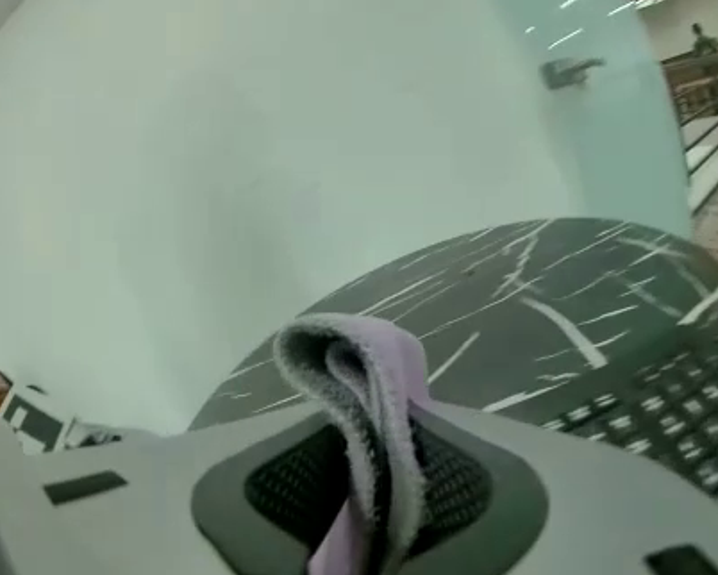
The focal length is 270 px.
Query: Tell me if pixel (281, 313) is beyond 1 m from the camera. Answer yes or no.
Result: No.
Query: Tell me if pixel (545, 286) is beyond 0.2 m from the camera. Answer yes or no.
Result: Yes.
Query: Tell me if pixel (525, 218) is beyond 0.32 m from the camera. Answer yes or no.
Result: Yes.
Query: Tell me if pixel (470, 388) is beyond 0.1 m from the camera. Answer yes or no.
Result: Yes.
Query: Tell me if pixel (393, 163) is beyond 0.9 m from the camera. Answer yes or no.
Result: No.
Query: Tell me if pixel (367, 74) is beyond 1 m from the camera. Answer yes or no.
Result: No.
